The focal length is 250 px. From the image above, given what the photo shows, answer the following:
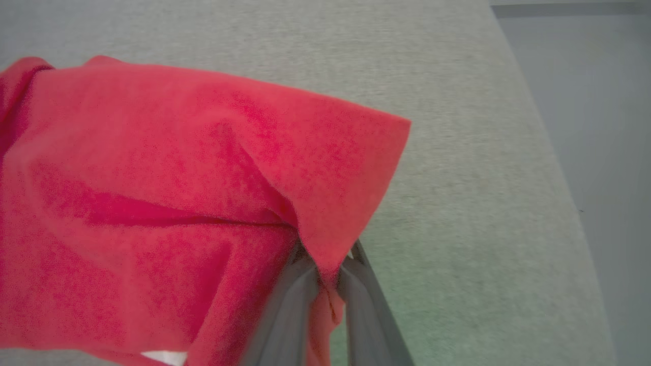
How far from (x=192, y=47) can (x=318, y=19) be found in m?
0.103

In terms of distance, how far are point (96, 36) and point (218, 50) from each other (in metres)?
0.107

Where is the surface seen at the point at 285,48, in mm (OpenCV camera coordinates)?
(-30, -103, 190)

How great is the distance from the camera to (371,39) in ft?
0.647

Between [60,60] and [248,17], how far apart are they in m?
0.152

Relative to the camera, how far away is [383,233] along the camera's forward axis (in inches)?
5.87

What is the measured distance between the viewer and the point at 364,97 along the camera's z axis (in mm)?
179

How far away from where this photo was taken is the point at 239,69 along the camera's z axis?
18.2 cm

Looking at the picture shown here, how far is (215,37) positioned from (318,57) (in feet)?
0.273

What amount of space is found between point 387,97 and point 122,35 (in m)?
0.217

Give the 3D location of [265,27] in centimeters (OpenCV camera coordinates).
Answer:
(-4.7, -12.4, 19.9)

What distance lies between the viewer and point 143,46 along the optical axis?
19.0cm

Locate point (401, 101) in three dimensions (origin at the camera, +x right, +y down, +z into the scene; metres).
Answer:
(0.055, -0.057, 0.178)

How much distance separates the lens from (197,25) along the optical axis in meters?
0.198

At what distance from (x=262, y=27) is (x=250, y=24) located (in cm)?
1.0

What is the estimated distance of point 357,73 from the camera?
186 mm

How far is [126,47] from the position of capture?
189mm

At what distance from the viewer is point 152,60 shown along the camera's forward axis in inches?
7.26
